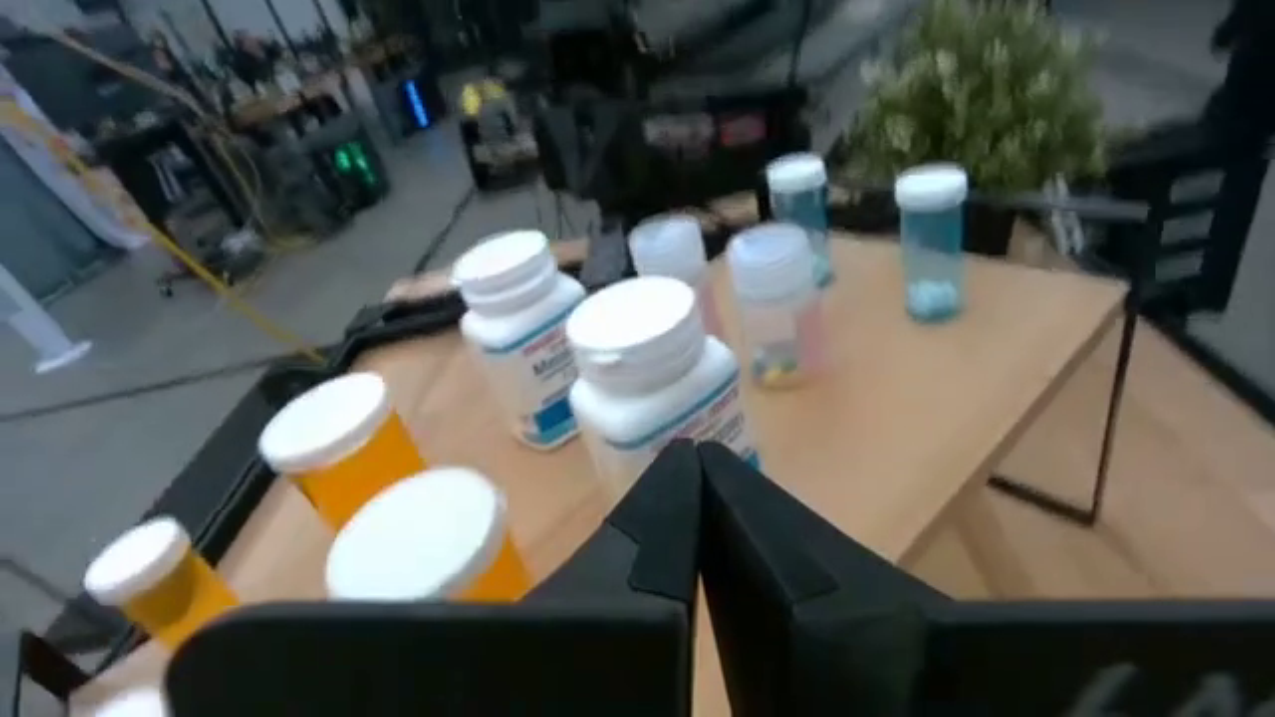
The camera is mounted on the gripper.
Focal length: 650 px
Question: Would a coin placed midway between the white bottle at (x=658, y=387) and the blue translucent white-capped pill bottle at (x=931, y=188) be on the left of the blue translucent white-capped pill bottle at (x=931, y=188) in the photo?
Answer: Yes

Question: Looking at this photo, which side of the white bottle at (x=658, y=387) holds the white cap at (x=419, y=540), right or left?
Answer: Left

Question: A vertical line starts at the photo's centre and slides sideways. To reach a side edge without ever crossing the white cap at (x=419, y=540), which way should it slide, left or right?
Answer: Right

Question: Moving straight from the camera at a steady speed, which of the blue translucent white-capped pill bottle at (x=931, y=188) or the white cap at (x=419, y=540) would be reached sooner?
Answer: The white cap

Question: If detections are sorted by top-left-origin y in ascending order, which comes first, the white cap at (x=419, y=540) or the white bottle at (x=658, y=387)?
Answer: The white bottle

